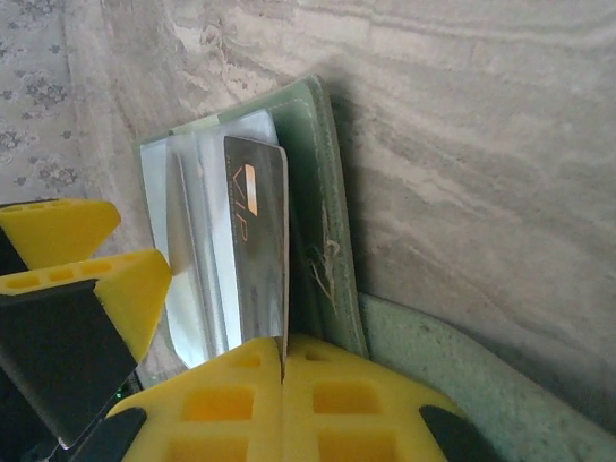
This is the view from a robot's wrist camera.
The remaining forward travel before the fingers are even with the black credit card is 24 millimeters.
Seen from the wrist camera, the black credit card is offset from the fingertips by 6 millimeters left.
